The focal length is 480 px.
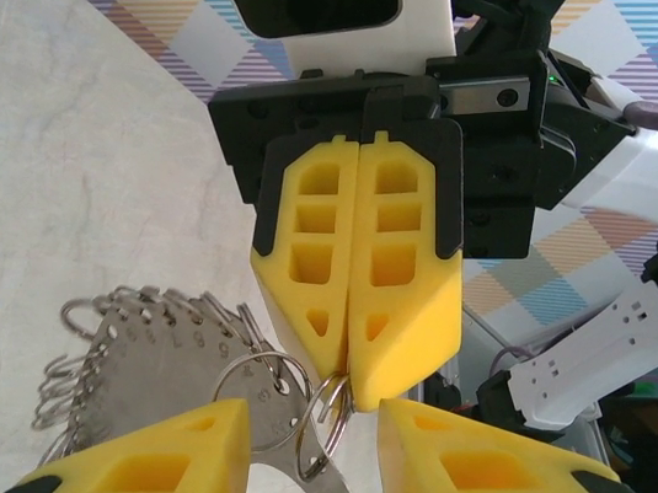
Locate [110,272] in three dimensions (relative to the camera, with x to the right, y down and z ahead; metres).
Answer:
(-0.190, 0.022, 0.410)

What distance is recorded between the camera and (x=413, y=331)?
104mm

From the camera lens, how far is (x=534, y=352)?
90.8cm

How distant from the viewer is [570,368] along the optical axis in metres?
0.472

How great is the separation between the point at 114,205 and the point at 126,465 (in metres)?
0.423

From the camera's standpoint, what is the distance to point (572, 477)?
0.064 meters

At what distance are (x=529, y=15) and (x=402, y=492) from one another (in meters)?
0.195

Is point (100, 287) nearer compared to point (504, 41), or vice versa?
point (504, 41)

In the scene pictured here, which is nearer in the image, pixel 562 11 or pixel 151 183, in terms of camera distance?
pixel 151 183

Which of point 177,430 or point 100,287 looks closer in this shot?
point 177,430

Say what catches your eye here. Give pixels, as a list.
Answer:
- keyring [151,357]

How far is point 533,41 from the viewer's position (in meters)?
0.199

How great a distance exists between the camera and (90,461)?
0.067m

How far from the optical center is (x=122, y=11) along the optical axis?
64.8cm

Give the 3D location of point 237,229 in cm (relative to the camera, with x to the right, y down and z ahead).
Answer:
(-10.6, -2.0, 55.8)

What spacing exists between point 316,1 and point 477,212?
84 millimetres

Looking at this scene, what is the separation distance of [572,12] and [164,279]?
561 mm

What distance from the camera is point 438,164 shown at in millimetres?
119
